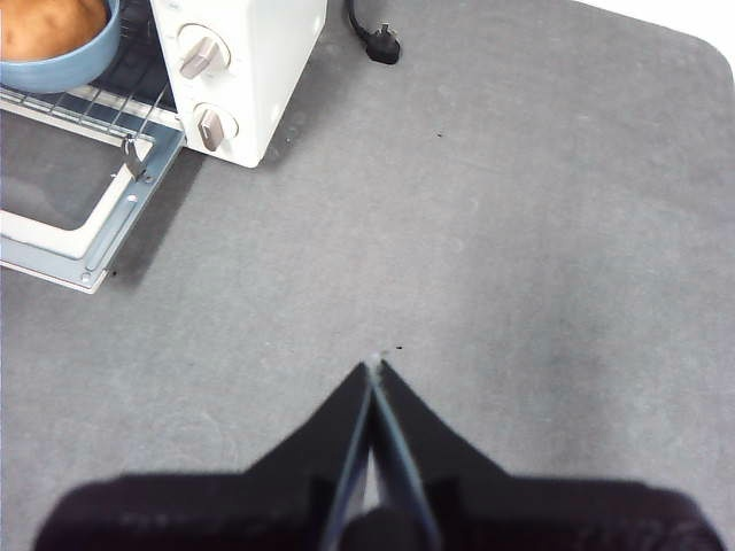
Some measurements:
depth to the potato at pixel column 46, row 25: 355mm
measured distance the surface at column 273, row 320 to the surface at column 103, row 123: 227mm
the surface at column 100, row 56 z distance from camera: 377mm
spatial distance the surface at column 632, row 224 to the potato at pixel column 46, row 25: 554mm
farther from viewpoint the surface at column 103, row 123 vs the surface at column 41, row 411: The surface at column 103, row 123
